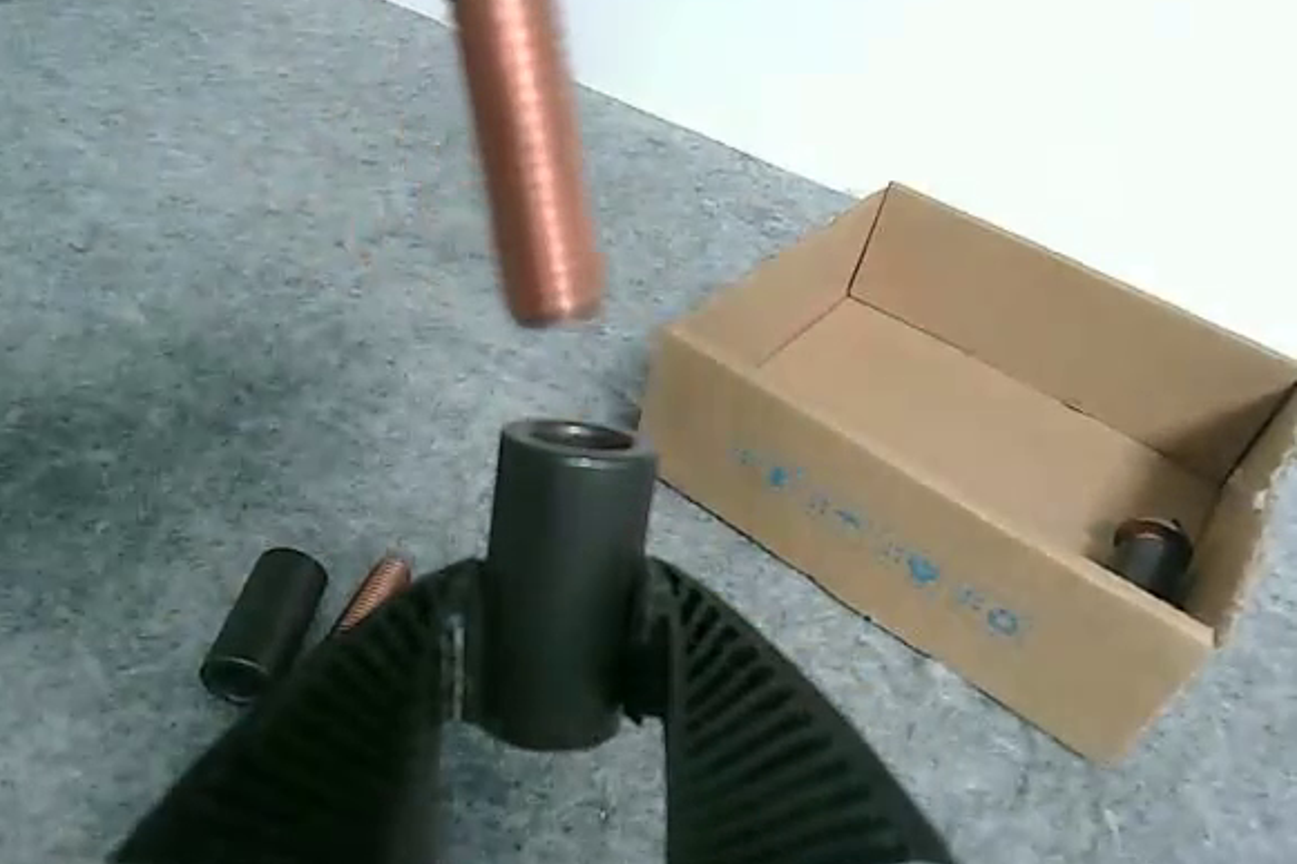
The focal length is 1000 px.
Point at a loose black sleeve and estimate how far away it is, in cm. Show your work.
Location: (264, 624)
Edge pixels: (227, 702), (305, 553)
Apparent span = sqrt((305 - 227)^2 + (702 - 553)^2) = 168 px
Physical span ≈ 3.8 cm
Depth = focal length * physical span / apparent span = 1000 * 3.8 / 168 = 22.6 cm
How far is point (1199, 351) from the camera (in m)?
0.332
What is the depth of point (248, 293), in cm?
34.4
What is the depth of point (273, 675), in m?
0.222
